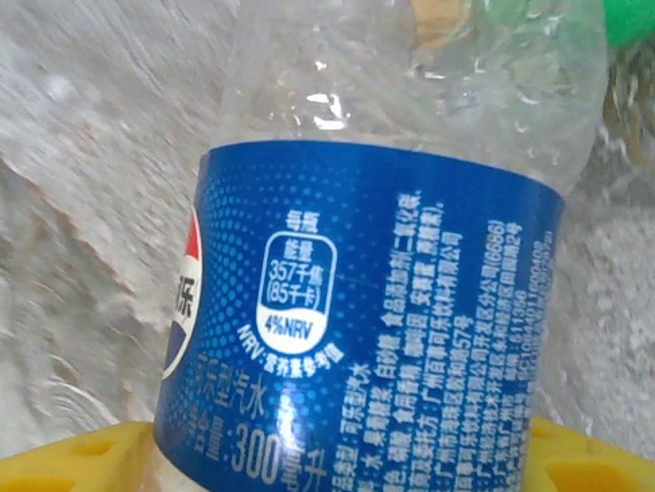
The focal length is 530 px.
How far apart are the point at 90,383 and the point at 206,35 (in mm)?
137

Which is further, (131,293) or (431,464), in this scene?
(131,293)

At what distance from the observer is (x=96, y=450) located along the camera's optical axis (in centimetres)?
7.6

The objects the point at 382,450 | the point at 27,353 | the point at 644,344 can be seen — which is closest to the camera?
the point at 382,450

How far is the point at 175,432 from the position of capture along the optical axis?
0.065 meters

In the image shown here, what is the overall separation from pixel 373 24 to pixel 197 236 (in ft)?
0.114

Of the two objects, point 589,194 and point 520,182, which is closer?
point 520,182

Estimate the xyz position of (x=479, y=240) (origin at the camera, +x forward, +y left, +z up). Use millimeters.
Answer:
(57, -16, 1)

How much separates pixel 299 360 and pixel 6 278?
0.179 meters

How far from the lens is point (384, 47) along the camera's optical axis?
6.2cm

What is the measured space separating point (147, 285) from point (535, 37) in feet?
0.505

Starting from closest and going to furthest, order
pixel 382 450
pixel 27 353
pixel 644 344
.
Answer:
pixel 382 450, pixel 644 344, pixel 27 353

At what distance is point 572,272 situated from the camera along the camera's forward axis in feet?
0.544

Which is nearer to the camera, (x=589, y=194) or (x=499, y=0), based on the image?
(x=499, y=0)

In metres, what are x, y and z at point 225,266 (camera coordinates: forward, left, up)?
(0.063, 0.012, -0.002)

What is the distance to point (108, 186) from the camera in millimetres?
194

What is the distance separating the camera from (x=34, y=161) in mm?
201

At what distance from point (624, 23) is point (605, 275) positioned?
2.83 inches

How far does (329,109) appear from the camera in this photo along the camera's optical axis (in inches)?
2.44

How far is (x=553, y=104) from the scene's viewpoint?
6.3cm

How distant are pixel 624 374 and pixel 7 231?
218 millimetres

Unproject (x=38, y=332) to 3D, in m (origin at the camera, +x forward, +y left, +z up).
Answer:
(0.184, 0.105, -0.031)

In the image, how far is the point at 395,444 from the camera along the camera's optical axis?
0.175 feet
